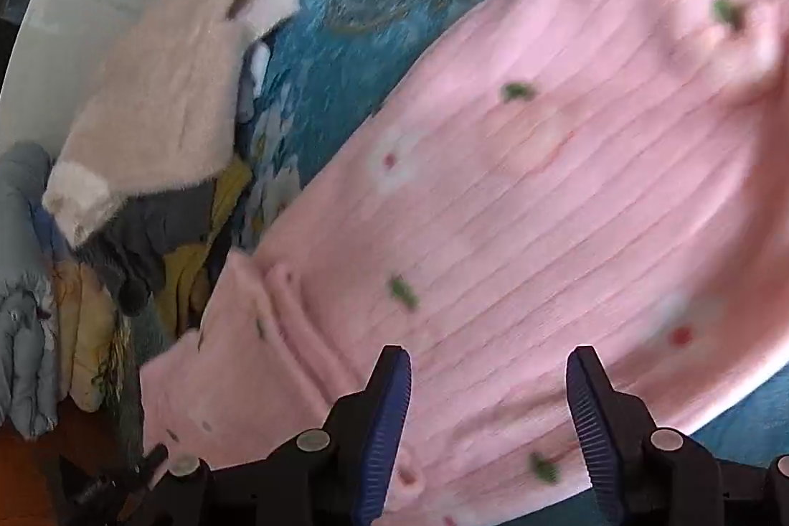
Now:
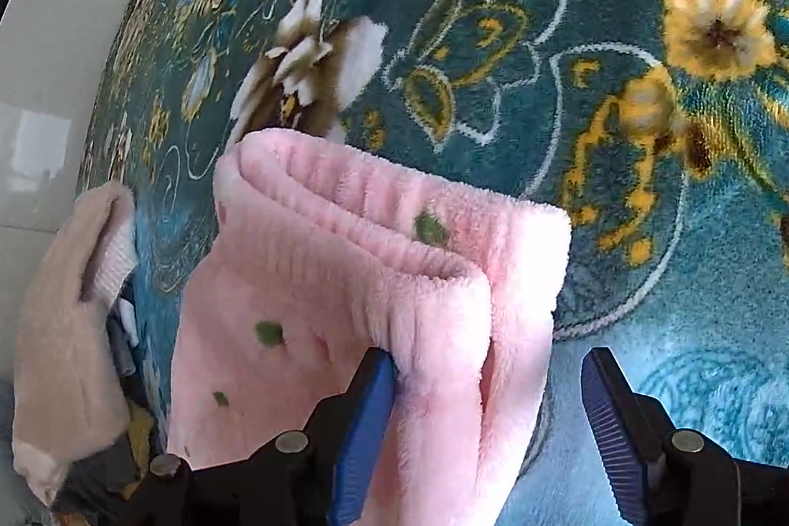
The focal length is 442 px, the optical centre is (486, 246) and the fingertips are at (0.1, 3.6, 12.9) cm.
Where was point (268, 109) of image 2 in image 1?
out of view
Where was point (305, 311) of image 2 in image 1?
[783, 5]
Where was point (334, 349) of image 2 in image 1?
out of view
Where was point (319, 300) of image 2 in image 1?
out of view
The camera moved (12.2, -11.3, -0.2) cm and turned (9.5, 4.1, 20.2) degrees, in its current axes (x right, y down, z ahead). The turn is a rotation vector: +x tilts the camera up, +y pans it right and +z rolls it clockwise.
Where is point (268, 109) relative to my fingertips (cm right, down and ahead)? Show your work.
Match in image 1: out of view, so can't triangulate
Depth ≈ 23.7 cm
Right of the camera ≈ -13.3 cm
Down from the camera ≈ -8.3 cm
From the fingertips = (right, down, depth) - fingertips = (-13.3, -8.3, 23.7) - (0.1, 3.6, 12.9) = (-13.4, -11.9, 10.8) cm
Would the fingertips close on that exact spot? no
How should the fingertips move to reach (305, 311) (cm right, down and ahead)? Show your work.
Match in image 1: (783, 5)
Lens distortion: too large to triangulate
Depth ≈ 14.3 cm
Right of the camera ≈ -6.3 cm
Down from the camera ≈ 2.3 cm
From the fingertips = (right, down, depth) - fingertips = (-6.3, 2.3, 14.3) - (0.1, 3.6, 12.9) = (-6.4, -1.3, 1.4) cm
Would the fingertips close on that exact spot? no
